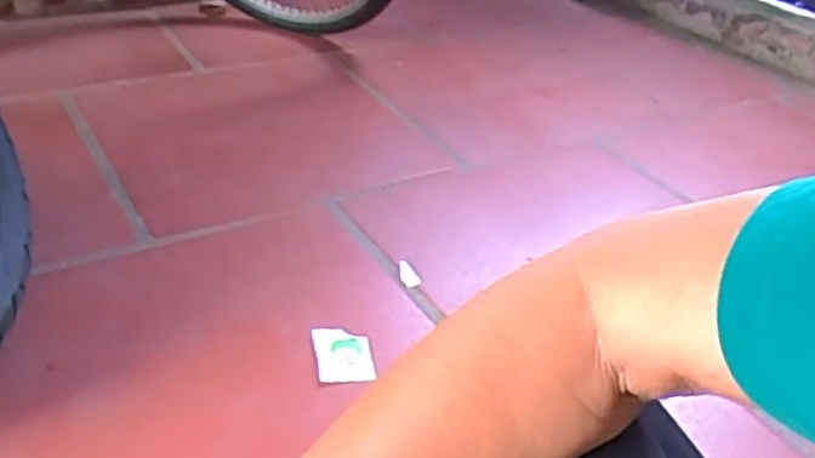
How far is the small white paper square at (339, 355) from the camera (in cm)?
89.4
